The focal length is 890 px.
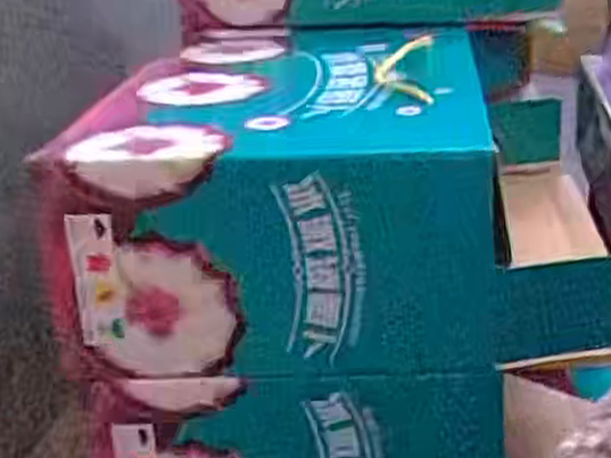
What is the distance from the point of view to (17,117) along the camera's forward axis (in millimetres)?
1102

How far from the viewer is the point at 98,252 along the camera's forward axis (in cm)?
52.9

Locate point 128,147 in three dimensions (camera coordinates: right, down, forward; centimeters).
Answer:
(-10.2, -4.8, 52.7)

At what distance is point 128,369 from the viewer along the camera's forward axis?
558 mm

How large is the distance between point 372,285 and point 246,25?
1.297 feet

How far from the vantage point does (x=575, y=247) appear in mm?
990

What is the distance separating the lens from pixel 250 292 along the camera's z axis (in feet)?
1.732

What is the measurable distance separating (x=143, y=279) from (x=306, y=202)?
0.108m

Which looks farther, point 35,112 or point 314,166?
point 35,112

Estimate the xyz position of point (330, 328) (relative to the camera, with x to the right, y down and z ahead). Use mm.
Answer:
(15, 58, 532)

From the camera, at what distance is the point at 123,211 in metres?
0.516

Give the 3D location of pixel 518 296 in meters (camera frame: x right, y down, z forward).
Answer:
(0.123, 0.039, 0.512)

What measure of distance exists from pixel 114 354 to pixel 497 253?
23.5 centimetres

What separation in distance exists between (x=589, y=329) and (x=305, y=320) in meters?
0.170

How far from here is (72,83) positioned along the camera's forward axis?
1193mm

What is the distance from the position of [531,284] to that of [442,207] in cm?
7.2

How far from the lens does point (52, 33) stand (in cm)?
115.4

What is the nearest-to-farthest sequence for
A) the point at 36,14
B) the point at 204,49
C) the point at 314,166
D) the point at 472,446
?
the point at 314,166
the point at 472,446
the point at 204,49
the point at 36,14

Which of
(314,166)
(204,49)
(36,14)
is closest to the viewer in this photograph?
(314,166)

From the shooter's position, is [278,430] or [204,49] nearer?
[278,430]

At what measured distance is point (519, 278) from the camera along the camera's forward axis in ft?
1.670

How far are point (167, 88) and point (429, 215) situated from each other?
10.00 inches

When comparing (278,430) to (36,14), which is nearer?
(278,430)
